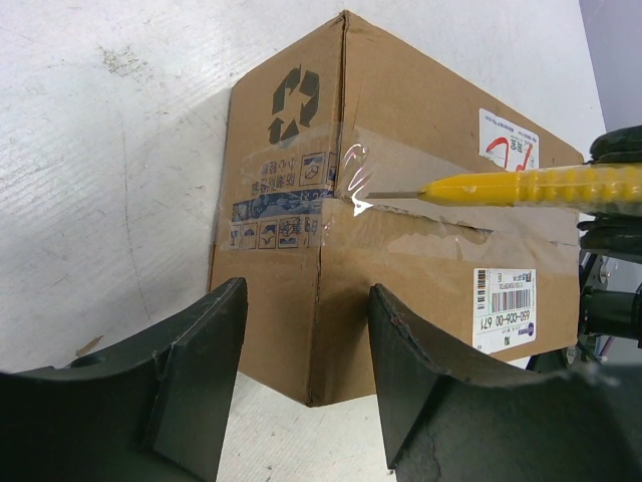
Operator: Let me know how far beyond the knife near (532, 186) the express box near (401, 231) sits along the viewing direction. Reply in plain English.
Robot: Something like 65 millimetres.
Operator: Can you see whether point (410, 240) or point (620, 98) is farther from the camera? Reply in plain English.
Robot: That would be point (620, 98).
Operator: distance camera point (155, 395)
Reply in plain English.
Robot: Looks like 71 millimetres.
